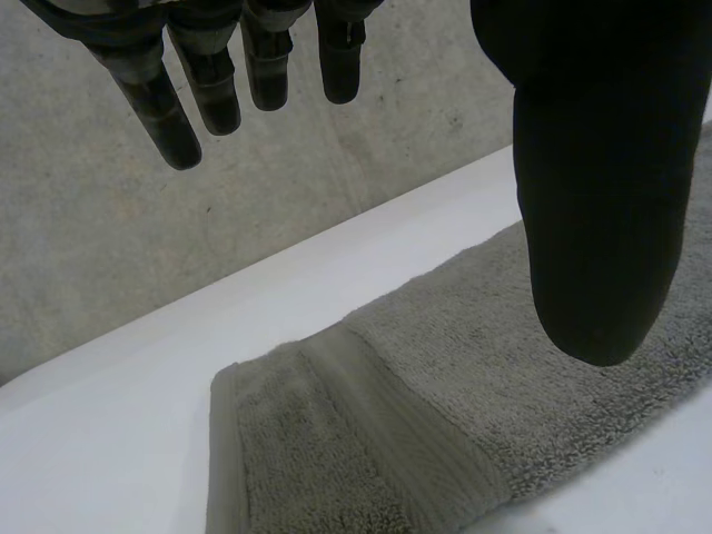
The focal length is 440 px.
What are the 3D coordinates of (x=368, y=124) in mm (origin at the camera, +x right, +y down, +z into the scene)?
(18, -228, 678)

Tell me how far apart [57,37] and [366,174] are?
43.5 centimetres

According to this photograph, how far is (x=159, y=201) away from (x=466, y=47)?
1.754ft

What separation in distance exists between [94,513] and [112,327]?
0.403m

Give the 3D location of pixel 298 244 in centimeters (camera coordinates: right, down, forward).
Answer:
(-8.9, -4.1, 67.0)

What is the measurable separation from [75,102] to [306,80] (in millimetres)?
303

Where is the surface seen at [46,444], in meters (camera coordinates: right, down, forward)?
(-0.263, 0.147, 0.366)

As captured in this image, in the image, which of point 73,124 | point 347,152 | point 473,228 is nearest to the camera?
point 473,228

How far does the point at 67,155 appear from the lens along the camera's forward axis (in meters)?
0.555

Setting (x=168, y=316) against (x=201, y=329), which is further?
(x=168, y=316)

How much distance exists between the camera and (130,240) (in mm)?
600

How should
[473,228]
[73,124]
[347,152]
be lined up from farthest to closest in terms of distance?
[347,152] > [73,124] > [473,228]

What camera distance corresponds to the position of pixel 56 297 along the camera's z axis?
1.912 ft

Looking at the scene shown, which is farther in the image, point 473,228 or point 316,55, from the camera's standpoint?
point 316,55

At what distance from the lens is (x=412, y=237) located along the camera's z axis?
19.20 inches

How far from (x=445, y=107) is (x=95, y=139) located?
0.518 metres

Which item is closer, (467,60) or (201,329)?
(201,329)

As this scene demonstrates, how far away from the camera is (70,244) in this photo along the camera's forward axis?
1.892ft

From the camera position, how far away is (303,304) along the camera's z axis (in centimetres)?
43.1

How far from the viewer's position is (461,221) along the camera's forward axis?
0.471 meters

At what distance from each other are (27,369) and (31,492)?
35.2 cm

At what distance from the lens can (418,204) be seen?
0.612m

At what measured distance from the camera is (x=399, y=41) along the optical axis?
26.27 inches
